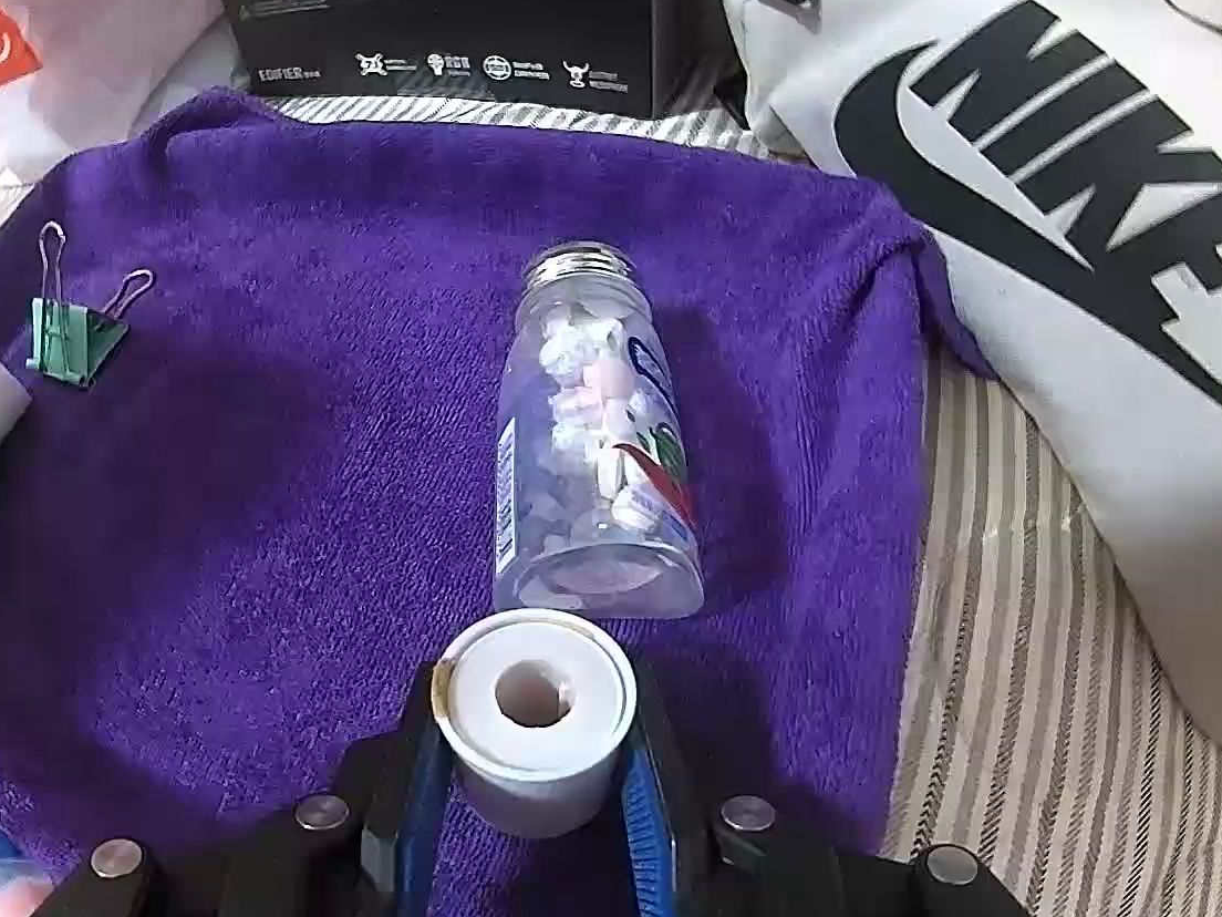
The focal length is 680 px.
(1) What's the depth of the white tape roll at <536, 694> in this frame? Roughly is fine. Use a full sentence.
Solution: From the look of it, the white tape roll at <536, 694> is 0.11m from the camera.
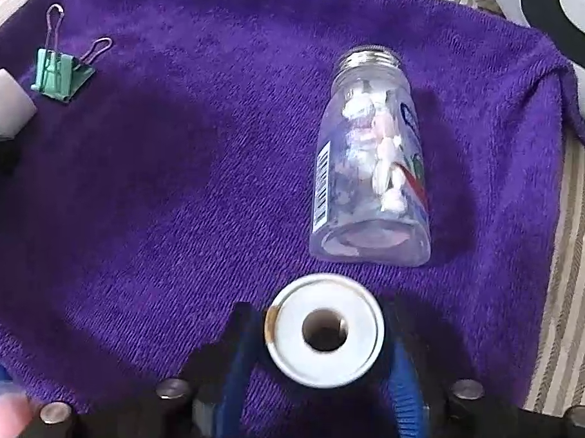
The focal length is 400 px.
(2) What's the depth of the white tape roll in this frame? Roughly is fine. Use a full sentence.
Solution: From the look of it, the white tape roll is 0.10m from the camera.
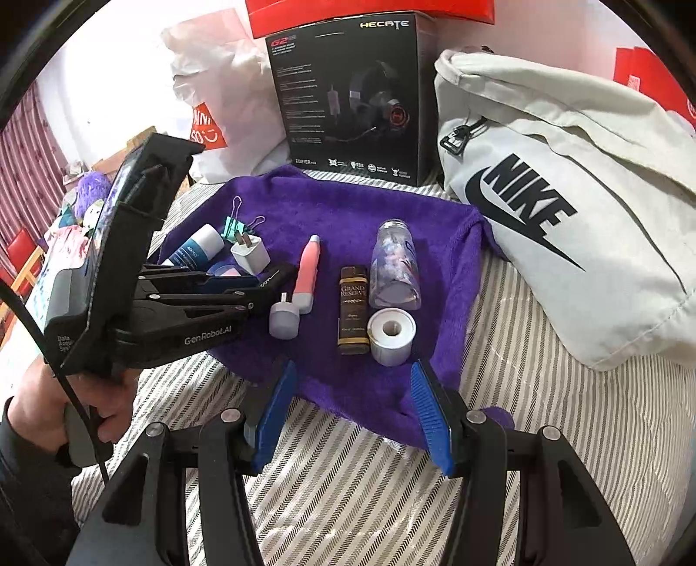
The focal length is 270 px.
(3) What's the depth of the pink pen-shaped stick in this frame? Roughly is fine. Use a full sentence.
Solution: From the look of it, the pink pen-shaped stick is 0.21m from the camera.
